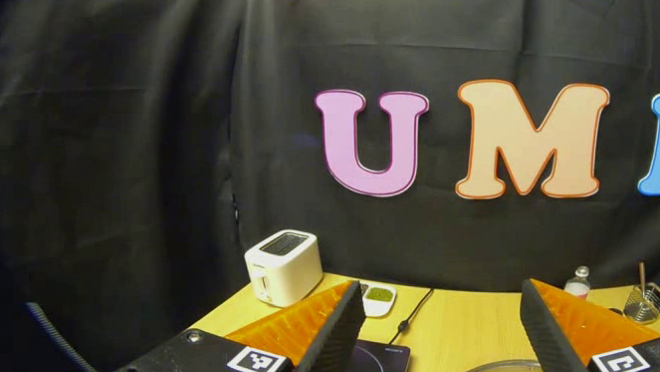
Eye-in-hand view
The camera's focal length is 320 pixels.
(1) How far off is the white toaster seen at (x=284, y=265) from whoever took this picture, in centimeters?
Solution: Roughly 76 cm
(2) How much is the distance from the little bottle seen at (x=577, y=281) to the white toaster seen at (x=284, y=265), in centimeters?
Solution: Roughly 67 cm
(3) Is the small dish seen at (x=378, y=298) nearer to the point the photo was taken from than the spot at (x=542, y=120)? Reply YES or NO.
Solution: NO
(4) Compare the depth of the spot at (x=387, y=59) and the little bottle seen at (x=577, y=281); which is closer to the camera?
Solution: The little bottle seen at (x=577, y=281)
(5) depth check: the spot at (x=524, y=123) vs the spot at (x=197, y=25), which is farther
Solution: The spot at (x=197, y=25)
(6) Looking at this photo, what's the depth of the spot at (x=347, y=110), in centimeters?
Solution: Roughly 80 cm
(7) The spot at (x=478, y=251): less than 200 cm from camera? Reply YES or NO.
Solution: YES
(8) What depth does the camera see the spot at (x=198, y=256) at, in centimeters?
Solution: Roughly 101 cm
